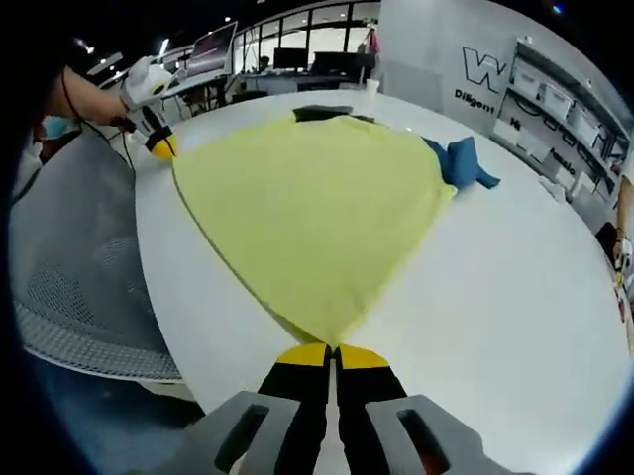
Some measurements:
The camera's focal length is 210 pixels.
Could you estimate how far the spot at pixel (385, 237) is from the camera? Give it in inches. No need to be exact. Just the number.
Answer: 7
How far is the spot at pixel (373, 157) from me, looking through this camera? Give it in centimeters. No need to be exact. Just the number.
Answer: 27
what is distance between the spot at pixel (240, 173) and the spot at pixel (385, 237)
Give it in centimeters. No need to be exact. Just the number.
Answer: 18
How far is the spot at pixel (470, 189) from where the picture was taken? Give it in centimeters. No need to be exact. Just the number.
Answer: 26
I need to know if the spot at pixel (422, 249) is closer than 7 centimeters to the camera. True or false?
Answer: False.
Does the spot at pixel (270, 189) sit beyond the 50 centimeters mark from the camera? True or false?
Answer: False.
